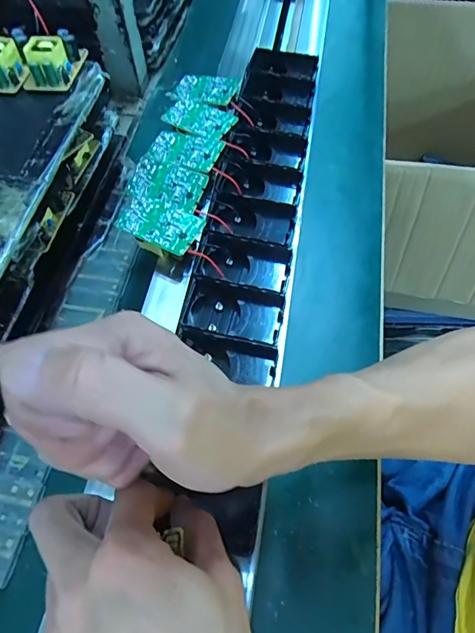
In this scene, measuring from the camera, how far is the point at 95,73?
0.358m

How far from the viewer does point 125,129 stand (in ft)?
1.736

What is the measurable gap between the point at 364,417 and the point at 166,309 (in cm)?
18.8

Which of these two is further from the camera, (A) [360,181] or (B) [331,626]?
(A) [360,181]

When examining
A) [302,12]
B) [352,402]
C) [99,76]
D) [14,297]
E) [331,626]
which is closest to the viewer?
[352,402]

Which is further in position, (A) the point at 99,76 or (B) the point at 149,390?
(A) the point at 99,76

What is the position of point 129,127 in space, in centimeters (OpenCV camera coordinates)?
(-13.2, -23.2, 52.3)

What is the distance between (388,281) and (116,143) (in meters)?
0.423

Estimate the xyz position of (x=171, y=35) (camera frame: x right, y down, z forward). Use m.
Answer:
(-0.092, -0.391, 0.594)

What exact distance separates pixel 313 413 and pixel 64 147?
25.9 cm

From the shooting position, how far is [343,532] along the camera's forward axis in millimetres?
310

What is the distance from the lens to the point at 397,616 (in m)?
0.369

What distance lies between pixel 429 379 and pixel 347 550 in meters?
0.148

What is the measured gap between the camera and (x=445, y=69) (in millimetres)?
838

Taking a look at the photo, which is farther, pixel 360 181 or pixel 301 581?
pixel 360 181

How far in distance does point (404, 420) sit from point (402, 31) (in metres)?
0.869

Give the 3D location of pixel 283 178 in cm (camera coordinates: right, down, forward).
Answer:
(4.1, -12.4, 38.3)

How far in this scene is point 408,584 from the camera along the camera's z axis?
38.0cm

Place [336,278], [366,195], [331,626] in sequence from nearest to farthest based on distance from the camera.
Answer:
1. [331,626]
2. [336,278]
3. [366,195]

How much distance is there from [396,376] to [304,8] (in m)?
0.565

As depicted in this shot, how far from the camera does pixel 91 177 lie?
39.0 cm

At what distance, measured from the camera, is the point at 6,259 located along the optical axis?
26.8cm

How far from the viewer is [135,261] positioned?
414mm
